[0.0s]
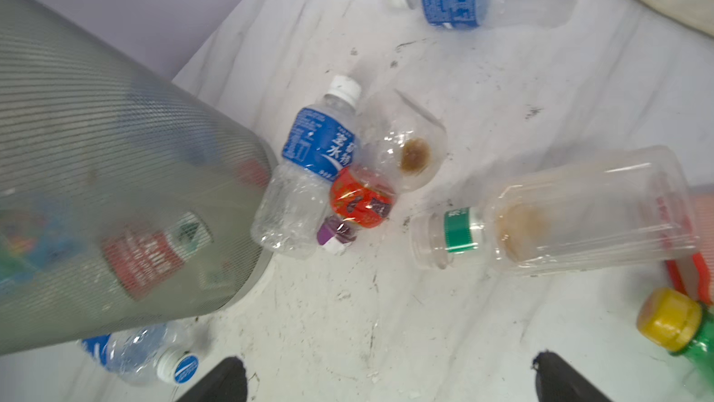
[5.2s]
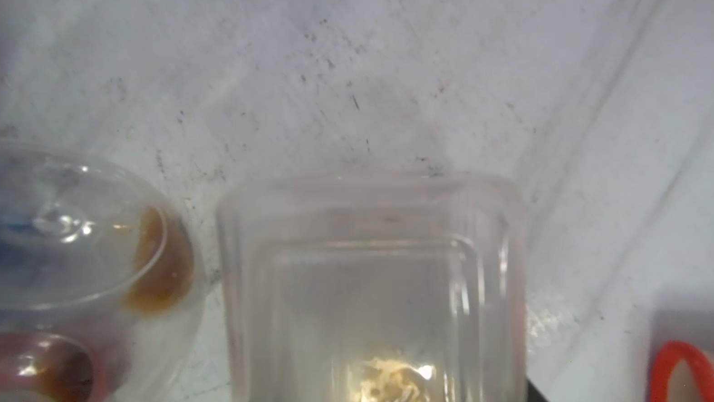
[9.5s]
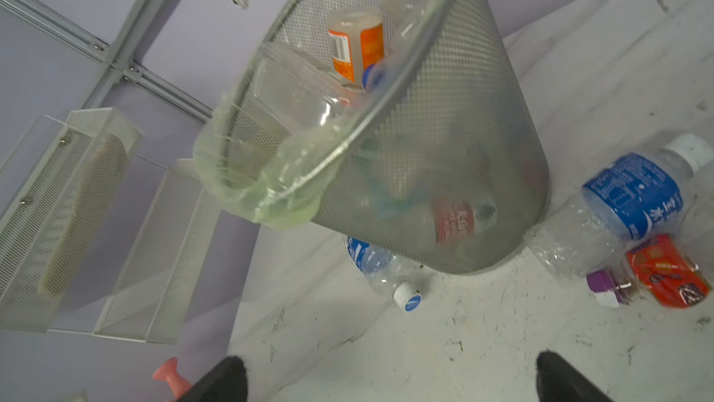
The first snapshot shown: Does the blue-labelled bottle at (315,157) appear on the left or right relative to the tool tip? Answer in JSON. {"result": "left"}
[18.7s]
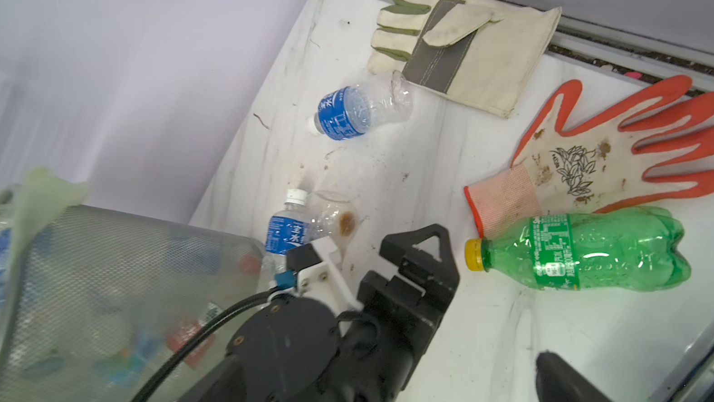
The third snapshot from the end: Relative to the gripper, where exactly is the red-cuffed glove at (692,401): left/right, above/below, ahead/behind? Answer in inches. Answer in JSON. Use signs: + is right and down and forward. {"right_in": 3.6, "down_in": 0.2, "forward_in": -0.3}
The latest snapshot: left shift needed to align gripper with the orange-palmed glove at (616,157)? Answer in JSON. {"result": false}
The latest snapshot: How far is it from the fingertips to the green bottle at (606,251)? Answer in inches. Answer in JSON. {"result_in": 8.5}
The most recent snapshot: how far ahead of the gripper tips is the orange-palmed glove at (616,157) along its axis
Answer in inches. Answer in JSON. {"result_in": 7.5}
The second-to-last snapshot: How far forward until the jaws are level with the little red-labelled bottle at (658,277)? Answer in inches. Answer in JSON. {"result_in": 4.8}
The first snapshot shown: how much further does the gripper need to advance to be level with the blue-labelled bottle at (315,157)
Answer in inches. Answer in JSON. {"result_in": 7.4}
